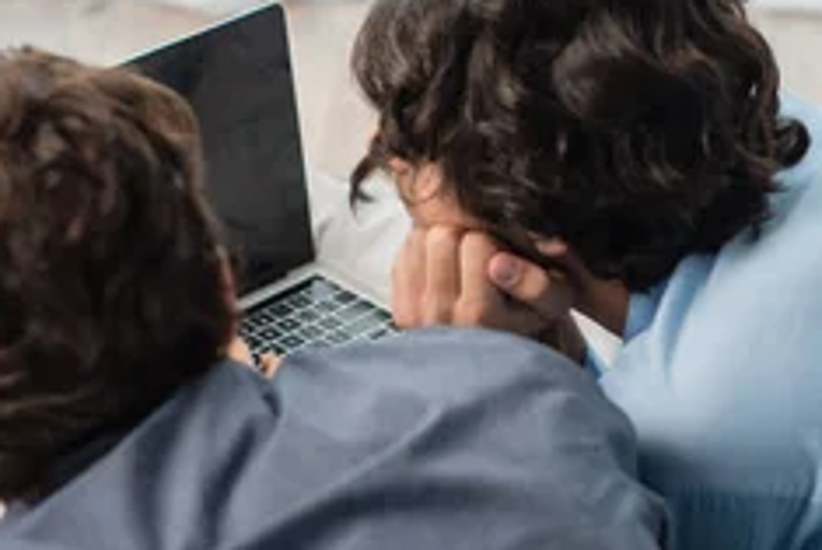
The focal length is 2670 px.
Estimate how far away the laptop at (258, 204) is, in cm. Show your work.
Opposite edges: (201, 30), (313, 348)
Real size ≈ 27.9 cm
Apparent size = √((313 − 201)² + (348 − 30)²) = 337 px
Depth = focal length × real size ÷ apparent size = 2670 × 27.9 ÷ 337 = 221.0 cm
